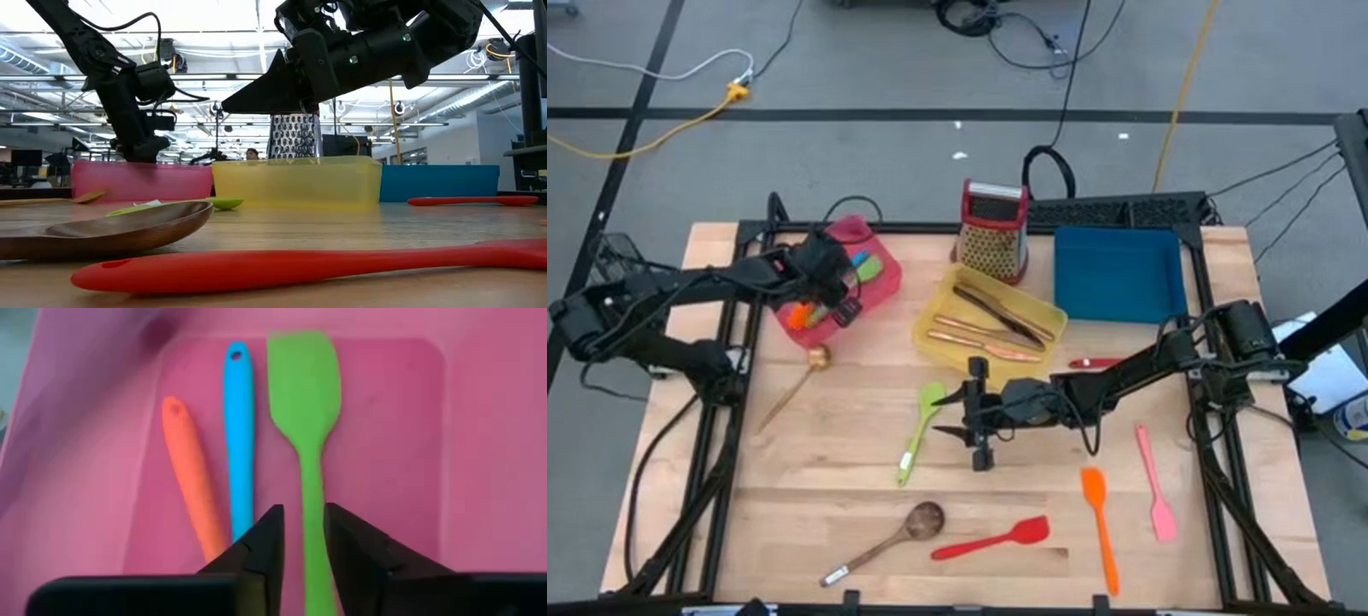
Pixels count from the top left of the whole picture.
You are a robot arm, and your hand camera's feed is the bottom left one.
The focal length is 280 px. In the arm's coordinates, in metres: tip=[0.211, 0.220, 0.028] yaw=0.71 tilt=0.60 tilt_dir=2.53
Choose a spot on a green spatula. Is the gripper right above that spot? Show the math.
Green spatula: at (305, 410)
Going straight down, the gripper lands at: (306, 516)
Error right in the image ~ 0.002 m
Error up in the image ~ 0.055 m
Image right, in the arm's axes = (cos(yaw), sin(yaw)) = (cos(0.71), sin(0.71)) = (0.758, 0.652)
Image up, in the arm's axes = (-sin(yaw), cos(yaw)) = (-0.652, 0.758)
Move = error right * image right + error up * image up = 0.002 * (0.758, 0.652) + 0.055 * (-0.652, 0.758) = (-0.034, 0.043) m
New position = tip + move = (0.211, 0.220) + (-0.034, 0.043) = (0.177, 0.263) m
Distance to move = sqrt((-0.034)**2 + 0.043**2) = 0.055 m
Lined up (within 0.02 m)? 0.055 >= 0.02, so no
